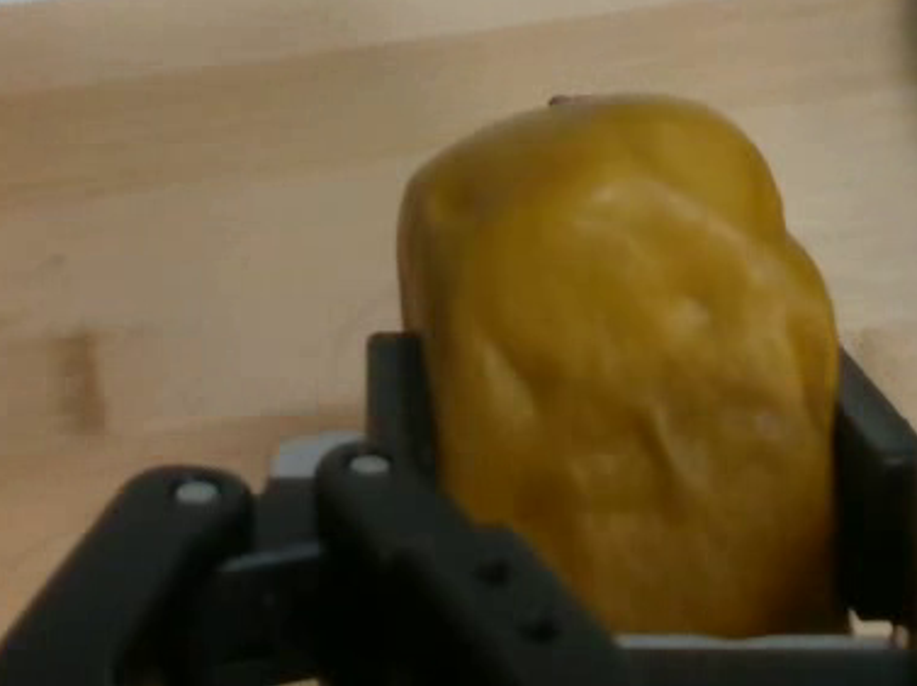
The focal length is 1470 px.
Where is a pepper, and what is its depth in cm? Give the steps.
Location: (619, 312)
Edges: (429, 367), (835, 367)
Span in pixels = 835 - 429 = 406 px
Real span ≈ 4.2 cm
Depth = focal length · real span / span in pixels = 1470 · 4.2 / 406 = 15.2 cm
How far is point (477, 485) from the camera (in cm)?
14.8
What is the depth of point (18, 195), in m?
0.314
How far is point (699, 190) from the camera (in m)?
0.157
